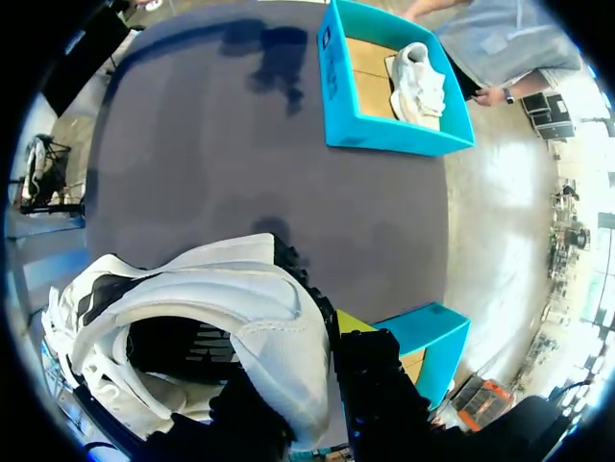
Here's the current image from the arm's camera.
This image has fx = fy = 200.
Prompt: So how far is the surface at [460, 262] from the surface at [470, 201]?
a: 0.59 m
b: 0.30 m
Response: a

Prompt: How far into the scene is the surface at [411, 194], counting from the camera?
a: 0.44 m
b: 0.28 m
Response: a

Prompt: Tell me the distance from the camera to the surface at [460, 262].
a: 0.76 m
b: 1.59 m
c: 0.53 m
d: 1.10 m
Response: b

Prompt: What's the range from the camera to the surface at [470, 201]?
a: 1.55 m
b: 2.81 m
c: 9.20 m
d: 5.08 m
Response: a

